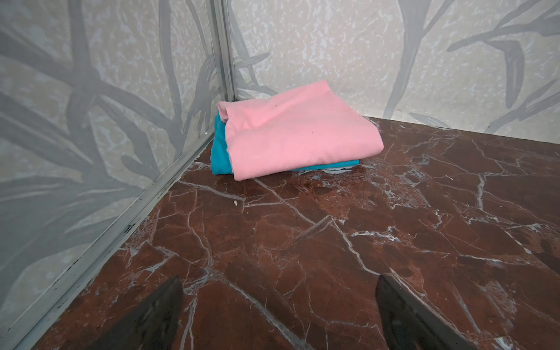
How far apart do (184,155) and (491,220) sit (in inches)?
19.80

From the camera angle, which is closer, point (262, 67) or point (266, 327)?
point (266, 327)

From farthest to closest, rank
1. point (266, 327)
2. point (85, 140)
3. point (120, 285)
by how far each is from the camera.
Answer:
point (85, 140) → point (120, 285) → point (266, 327)

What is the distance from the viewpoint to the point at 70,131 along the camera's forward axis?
227mm

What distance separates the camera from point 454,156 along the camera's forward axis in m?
0.34

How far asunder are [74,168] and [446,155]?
1.809ft

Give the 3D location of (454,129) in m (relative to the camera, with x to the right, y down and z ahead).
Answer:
(0.361, -0.086, 0.402)

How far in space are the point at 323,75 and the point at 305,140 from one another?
251 millimetres

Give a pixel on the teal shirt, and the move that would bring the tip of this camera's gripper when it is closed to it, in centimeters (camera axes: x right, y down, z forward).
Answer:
[219, 152], offset (-8.4, -8.0, 18.7)

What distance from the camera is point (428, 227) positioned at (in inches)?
9.44

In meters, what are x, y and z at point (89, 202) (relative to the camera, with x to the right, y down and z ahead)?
(-0.250, 0.035, 0.259)

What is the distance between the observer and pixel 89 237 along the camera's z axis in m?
0.27

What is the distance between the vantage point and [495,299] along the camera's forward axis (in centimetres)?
18.5

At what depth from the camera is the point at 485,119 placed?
16.07 inches

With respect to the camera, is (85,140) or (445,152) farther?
(445,152)

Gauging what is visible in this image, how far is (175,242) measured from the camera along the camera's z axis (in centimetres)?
22.0

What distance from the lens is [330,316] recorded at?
0.17 metres

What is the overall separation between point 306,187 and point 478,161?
0.30 metres

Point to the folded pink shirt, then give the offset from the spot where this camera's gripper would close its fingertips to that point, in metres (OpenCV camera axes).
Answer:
[296,133], offset (0.026, -0.104, 0.179)
